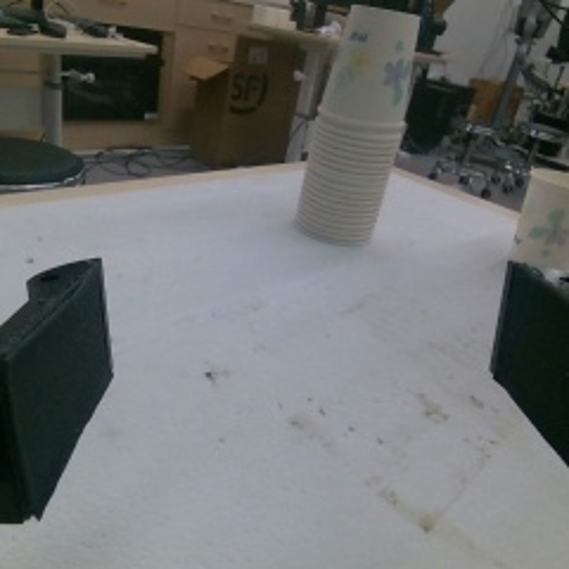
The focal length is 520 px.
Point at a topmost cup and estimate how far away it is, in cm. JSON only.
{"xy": [366, 96], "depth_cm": 39.1}
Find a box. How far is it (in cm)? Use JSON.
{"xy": [247, 88], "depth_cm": 266.4}
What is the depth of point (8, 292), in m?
0.299
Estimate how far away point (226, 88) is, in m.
2.619
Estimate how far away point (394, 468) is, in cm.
22.7
